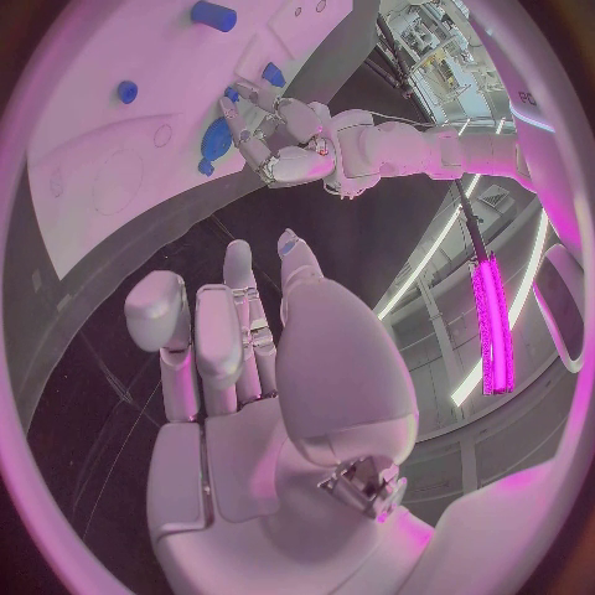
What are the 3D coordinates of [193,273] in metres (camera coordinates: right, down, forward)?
(-0.529, -0.105, 0.815)

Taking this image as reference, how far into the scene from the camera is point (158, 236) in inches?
9.35

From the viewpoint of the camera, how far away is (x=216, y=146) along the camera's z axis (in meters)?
0.194

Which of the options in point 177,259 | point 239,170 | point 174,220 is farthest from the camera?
point 177,259

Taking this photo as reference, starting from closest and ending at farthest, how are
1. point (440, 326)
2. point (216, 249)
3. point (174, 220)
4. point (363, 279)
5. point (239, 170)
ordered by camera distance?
point (174, 220)
point (239, 170)
point (216, 249)
point (363, 279)
point (440, 326)

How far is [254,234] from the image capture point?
1086 mm

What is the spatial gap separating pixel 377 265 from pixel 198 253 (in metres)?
1.278

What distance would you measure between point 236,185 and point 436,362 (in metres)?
3.101

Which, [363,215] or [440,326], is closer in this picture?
[363,215]

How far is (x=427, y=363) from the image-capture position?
208.0 cm

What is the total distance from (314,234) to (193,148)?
39.47 inches

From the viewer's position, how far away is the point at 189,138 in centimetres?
15.6

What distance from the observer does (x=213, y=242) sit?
37.69 inches

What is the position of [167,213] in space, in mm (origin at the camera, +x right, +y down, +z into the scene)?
(-214, -116, 229)

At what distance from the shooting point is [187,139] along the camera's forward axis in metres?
0.155

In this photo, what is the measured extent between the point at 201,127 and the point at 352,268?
122.6 centimetres

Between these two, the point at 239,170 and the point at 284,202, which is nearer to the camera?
the point at 239,170

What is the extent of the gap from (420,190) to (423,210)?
13.8 centimetres

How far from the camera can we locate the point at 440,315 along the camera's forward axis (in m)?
1.857

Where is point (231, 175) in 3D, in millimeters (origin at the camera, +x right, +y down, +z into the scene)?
(-147, -239, 352)

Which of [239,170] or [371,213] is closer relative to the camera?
[239,170]

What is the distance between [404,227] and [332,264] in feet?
2.168

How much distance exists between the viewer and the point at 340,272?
1.241 metres
